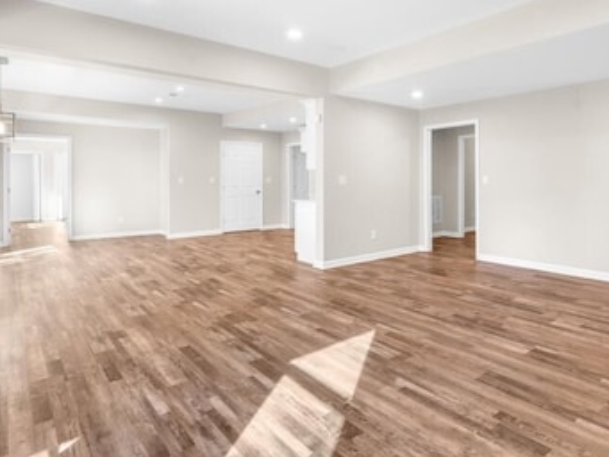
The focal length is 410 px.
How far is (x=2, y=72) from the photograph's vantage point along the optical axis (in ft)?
20.5

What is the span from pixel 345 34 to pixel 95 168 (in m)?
6.94

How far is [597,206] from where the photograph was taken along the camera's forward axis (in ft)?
14.5

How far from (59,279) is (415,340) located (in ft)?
15.2

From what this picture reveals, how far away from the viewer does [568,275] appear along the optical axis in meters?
4.75

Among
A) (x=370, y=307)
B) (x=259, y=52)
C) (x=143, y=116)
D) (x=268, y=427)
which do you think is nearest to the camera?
(x=268, y=427)

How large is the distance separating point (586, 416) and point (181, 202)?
322 inches

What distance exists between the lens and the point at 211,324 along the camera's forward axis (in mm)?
3782

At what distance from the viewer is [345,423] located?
7.12 ft

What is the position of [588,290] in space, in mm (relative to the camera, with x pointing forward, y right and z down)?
(4112, 3134, 670)

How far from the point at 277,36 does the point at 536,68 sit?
2.79 meters

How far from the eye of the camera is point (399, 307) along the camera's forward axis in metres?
3.92

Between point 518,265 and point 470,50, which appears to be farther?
point 518,265

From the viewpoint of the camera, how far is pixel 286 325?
3649 mm

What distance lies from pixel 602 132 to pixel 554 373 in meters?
3.38

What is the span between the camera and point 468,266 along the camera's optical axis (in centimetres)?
546

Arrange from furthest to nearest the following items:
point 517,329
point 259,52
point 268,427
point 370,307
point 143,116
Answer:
point 143,116 > point 259,52 > point 370,307 > point 517,329 > point 268,427

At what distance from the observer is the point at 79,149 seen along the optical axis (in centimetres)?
903

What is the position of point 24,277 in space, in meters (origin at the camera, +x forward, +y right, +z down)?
(5.94, -3.42, 0.54)

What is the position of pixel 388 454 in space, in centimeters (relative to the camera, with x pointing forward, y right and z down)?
(190, 40, 98)

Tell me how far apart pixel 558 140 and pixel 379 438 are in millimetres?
4508

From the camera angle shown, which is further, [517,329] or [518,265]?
[518,265]

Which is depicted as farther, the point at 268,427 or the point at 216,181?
the point at 216,181
